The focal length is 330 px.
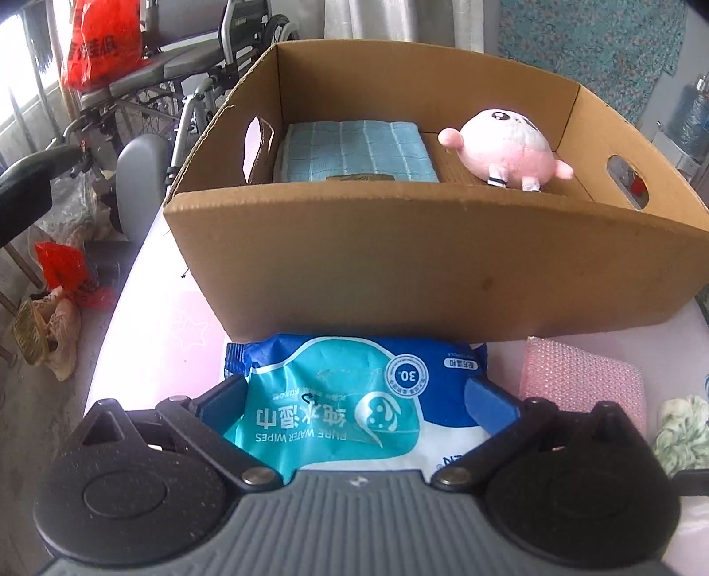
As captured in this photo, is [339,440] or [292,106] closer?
[339,440]

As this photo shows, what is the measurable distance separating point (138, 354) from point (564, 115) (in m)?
0.522

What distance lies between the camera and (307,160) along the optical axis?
11.32 inches

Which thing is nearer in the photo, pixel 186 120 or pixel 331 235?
pixel 331 235

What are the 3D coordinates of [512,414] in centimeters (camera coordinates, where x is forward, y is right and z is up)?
(9.5, 5.2, -3.7)

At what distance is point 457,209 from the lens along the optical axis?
0.105m

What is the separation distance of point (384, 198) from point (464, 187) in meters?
0.030

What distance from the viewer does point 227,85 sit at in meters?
0.637

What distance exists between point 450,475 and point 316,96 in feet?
1.183

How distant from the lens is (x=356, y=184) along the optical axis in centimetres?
10.3

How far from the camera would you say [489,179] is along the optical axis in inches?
10.00

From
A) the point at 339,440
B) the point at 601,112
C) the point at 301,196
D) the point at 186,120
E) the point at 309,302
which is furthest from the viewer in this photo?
the point at 186,120

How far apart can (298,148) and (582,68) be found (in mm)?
1637

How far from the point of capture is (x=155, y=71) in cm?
53.8

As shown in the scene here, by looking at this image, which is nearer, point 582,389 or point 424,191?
point 424,191

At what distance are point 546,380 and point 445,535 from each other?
0.154 m

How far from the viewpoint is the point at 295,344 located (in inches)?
6.08

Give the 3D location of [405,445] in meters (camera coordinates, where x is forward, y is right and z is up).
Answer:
(0.125, 0.021, -0.058)

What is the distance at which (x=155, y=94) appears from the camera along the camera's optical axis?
33.07 inches

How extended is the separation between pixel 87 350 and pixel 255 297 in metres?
0.936

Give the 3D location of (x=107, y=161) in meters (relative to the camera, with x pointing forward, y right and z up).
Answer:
(0.796, -0.839, 0.484)

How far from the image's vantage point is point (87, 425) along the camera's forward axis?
6.6cm

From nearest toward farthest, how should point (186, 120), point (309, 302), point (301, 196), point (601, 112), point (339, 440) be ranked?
point (301, 196)
point (339, 440)
point (309, 302)
point (601, 112)
point (186, 120)
